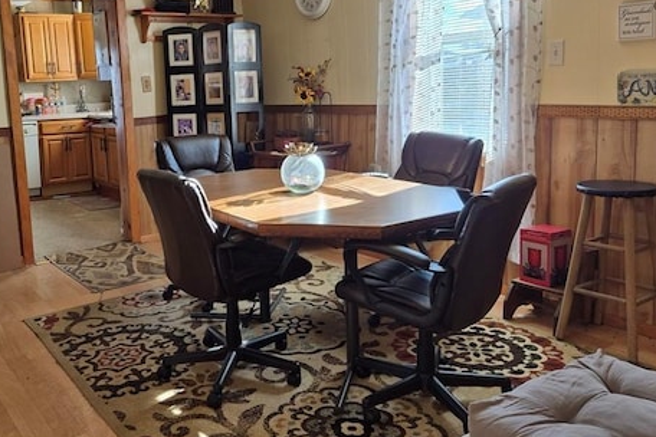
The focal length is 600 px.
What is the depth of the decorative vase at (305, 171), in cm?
292.2
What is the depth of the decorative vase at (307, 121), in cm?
464.5
